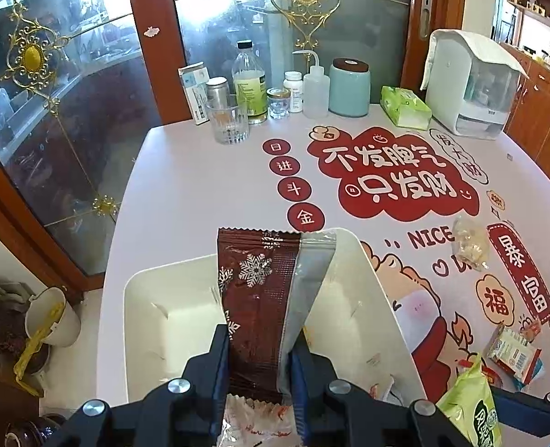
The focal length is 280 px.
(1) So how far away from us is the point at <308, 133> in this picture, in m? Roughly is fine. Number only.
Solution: 0.59
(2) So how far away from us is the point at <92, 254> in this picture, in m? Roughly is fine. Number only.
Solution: 0.99
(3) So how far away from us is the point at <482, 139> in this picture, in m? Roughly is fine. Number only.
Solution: 0.65
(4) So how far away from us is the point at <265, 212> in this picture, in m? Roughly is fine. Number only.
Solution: 0.43
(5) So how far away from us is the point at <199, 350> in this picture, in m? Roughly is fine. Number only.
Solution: 0.28
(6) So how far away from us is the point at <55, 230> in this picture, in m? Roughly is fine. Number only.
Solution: 0.85
